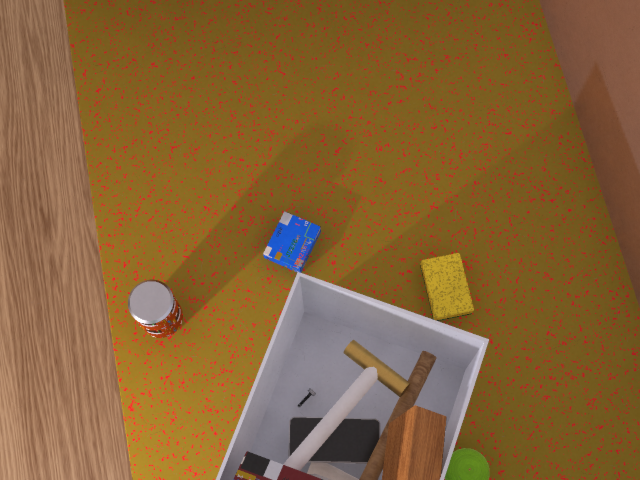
Of the two, pixel x=61, y=132 and the box located at x=292, y=242, the farther is pixel x=61, y=132.
Seen from the camera, the can located at x=155, y=308 lies at a depth of 155cm.
The depth at the sponge located at x=446, y=287 is 164cm.
In this image, the depth of the phone located at x=342, y=443 is roughly 152cm.
Relative to the camera, pixel x=281, y=364 sits at a depth of 159cm.
From where the picture was taken, pixel x=555, y=228 is about 170cm away.
